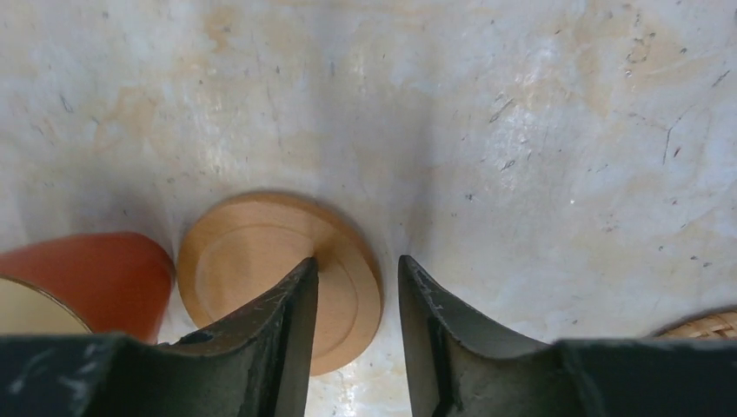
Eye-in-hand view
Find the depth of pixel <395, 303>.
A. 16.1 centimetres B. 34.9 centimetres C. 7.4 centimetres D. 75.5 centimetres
A. 16.1 centimetres
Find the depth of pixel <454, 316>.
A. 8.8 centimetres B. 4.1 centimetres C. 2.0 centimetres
A. 8.8 centimetres
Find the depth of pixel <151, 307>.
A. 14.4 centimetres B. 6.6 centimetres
A. 14.4 centimetres
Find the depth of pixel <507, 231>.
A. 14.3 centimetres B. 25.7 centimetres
A. 14.3 centimetres
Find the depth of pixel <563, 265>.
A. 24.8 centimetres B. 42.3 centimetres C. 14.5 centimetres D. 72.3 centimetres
C. 14.5 centimetres
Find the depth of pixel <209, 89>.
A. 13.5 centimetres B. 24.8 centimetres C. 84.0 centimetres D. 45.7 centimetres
A. 13.5 centimetres
